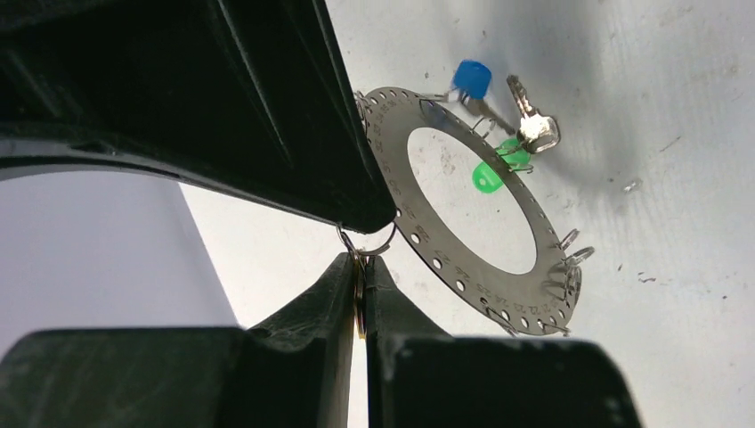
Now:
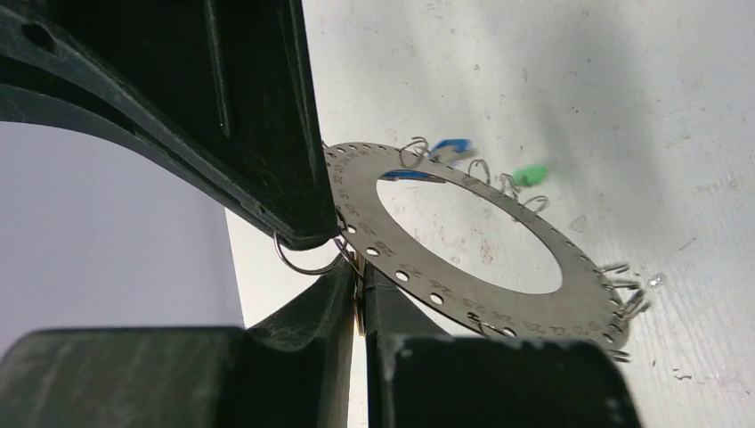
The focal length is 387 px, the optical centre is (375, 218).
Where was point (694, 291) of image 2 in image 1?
[670, 195]
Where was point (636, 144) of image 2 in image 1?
[623, 21]
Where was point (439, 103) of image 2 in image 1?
out of view
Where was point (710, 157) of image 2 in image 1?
[713, 35]
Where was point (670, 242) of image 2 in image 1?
[651, 142]
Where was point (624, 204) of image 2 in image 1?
[603, 100]
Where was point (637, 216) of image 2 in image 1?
[616, 113]
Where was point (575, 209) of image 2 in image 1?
[546, 108]
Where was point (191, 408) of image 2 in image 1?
on the gripper
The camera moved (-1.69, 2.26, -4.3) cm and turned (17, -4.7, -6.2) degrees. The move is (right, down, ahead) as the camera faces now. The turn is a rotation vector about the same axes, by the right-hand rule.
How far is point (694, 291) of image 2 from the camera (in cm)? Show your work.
Same point in image 1: (670, 195)
Lens distortion: small
With the camera's turn undone = (670, 195) rotated by (-17, 4.7, 6.2) degrees = (732, 352)
Disparity in y = 352 - 291 = 61 px
Pixels from centre = 352 - 218 = 134 px
Depth = (focal length · move down - pixels from centre · move ahead) / disparity = (387 · 2.26 - 134 · (-4.3)) / 61 = (874.62 - (-576.2)) / 61 = 1450.82 / 61 = 23.8 cm
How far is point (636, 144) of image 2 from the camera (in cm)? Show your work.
Same point in image 1: (623, 21)
Lens distortion: small
With the camera's turn undone = (623, 21) rotated by (-17, 4.7, 6.2) degrees = (658, 170)
Disparity in y = 170 - 144 = 26 px
Pixels from centre = 170 - 218 = -48 px
Depth = (focal length · move down - pixels from centre · move ahead) / disparity = (387 · 2.26 - (-48) · (-4.3)) / 26 = (874.62 - 206.4) / 26 = 668.22 / 26 = 25.7 cm
